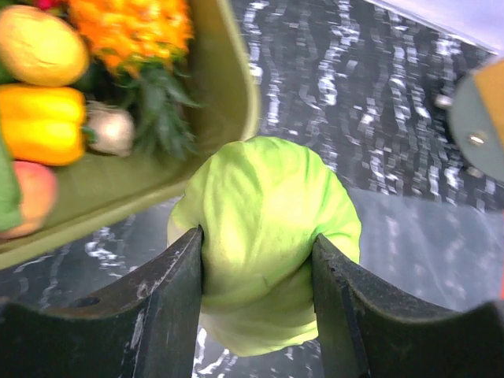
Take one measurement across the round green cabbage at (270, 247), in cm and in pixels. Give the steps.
Real span: about 9.2 cm
Edge pixels: (229, 143), (307, 340)
Span in pixels = sqrt((307 - 229)^2 + (340 - 143)^2) = 212 px
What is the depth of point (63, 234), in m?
0.215
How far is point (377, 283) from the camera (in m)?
0.086
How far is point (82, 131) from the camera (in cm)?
30.2
